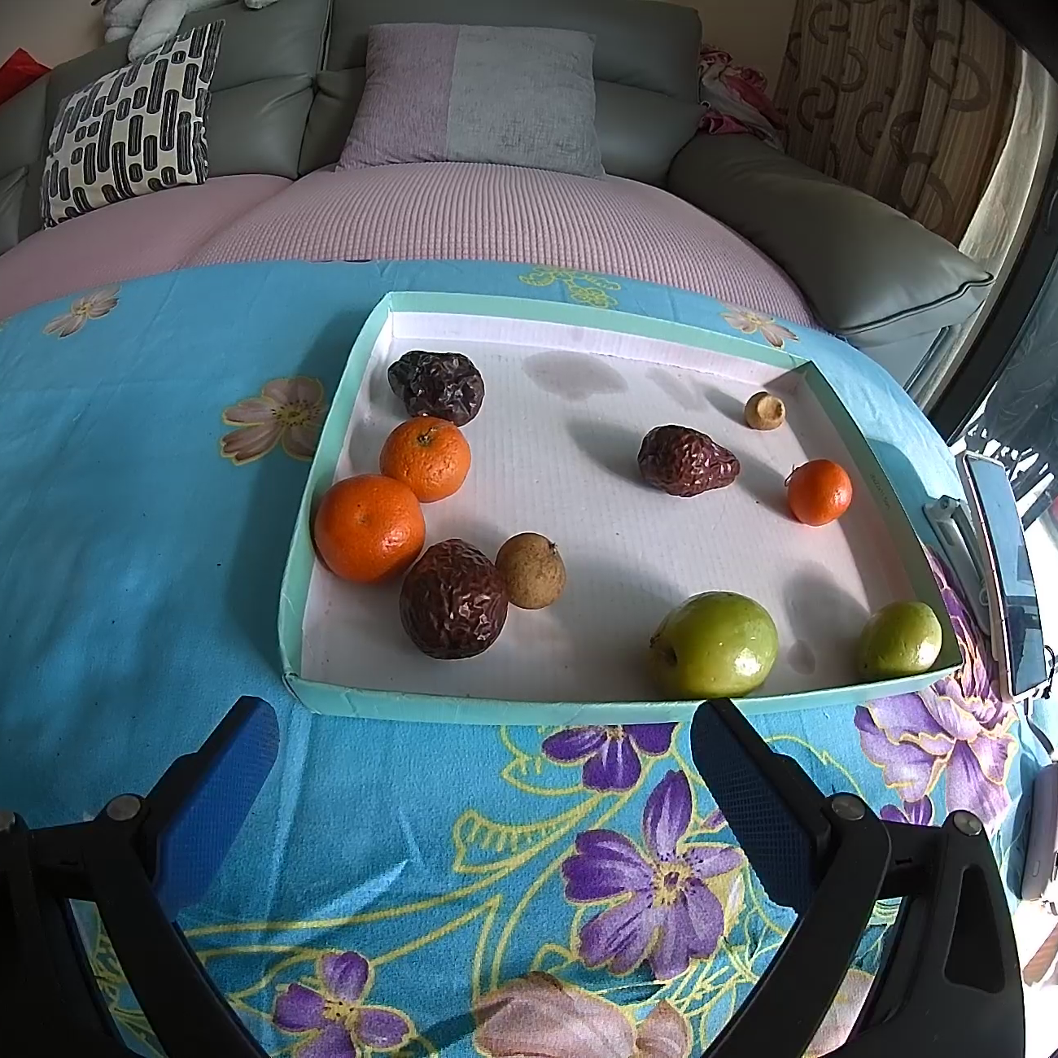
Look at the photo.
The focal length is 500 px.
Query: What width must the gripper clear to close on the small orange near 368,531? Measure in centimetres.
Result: 3.8 cm
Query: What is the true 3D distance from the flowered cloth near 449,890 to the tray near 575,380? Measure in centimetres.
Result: 25.5 cm
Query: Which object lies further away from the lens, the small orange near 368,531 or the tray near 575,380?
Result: the tray
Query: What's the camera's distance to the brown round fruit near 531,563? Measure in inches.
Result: 6.6 in
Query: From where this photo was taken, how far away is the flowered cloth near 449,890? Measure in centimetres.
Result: 12.8 cm
